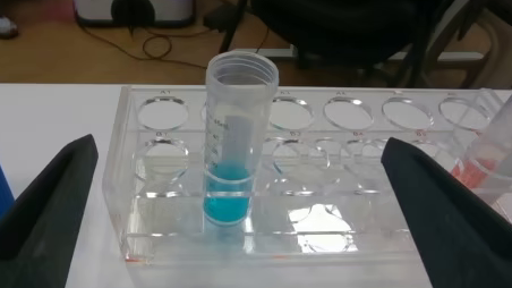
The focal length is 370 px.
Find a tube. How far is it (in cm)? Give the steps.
Location: (235, 146)
Opposite edges: (205, 137), (264, 139)
Size in the image = √((264 − 205)² + (139 − 137)²) = 59 px
Actual size ≈ 2.7 cm
Distance from the camera = focal length × actual size ÷ size in the image = 370 × 2.7 ÷ 59 = 16.9 cm
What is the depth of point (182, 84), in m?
1.49
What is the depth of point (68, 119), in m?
0.30
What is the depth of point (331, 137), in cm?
21.0
